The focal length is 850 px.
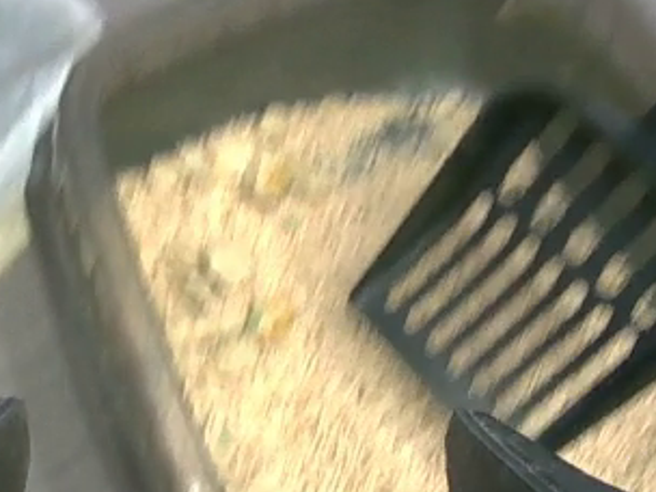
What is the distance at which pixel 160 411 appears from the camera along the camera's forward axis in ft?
0.849

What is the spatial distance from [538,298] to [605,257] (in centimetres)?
2.9

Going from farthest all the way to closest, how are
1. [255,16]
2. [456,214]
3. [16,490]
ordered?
1. [255,16]
2. [456,214]
3. [16,490]

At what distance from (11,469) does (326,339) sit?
0.745ft

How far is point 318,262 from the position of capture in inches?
14.86

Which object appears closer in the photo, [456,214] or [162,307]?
[456,214]

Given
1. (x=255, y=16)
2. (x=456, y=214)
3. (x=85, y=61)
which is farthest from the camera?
(x=255, y=16)

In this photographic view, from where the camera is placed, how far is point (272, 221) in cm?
38.5

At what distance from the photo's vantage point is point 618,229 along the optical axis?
0.284 metres

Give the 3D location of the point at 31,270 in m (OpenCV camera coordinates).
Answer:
(-0.134, 0.011, 0.372)

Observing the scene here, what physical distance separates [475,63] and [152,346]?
24.3 centimetres

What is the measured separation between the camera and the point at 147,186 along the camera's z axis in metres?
0.373

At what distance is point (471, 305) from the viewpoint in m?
0.321

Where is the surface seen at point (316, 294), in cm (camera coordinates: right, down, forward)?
(-0.6, 2.2, 36.7)

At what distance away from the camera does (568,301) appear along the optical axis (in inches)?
11.98

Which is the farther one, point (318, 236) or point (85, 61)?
point (318, 236)

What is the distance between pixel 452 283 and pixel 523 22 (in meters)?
0.143

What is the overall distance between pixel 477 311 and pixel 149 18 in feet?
0.524

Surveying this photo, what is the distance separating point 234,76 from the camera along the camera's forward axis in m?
0.378

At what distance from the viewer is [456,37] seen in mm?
420

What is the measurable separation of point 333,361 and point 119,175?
0.407 ft

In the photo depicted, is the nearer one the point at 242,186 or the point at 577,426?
the point at 577,426

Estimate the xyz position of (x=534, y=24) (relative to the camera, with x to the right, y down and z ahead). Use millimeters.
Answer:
(91, -98, 397)
